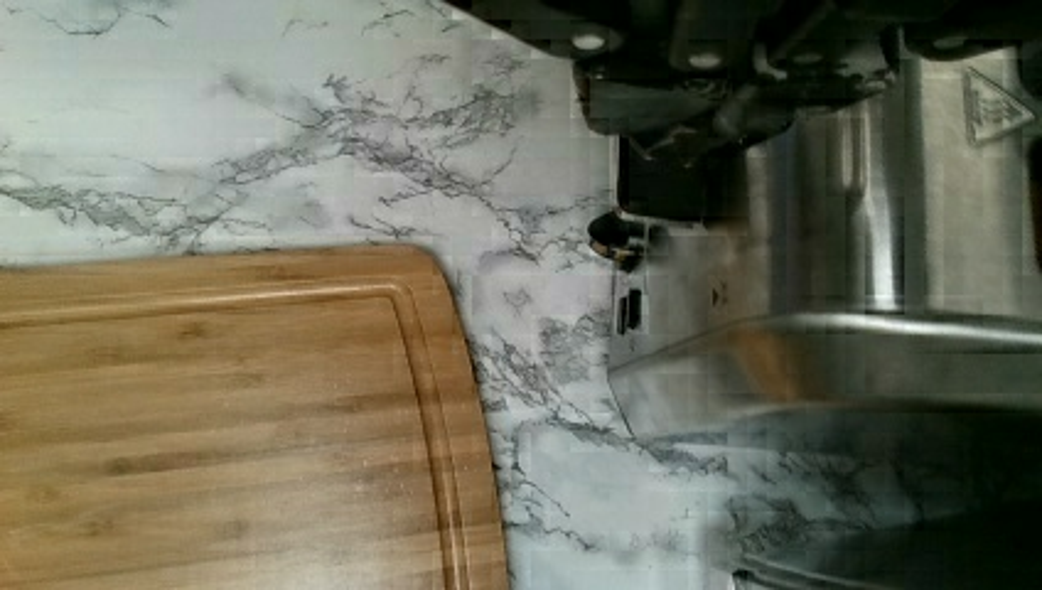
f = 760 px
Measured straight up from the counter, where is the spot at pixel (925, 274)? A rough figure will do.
About 18 cm

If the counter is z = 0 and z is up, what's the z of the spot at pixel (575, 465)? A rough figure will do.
About 0 cm

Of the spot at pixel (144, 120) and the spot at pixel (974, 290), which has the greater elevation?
The spot at pixel (974, 290)

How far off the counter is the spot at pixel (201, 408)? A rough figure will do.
About 2 cm

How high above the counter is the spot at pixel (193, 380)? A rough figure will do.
About 2 cm

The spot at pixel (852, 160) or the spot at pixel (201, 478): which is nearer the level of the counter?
The spot at pixel (201, 478)

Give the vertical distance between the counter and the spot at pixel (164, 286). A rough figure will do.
About 2 cm

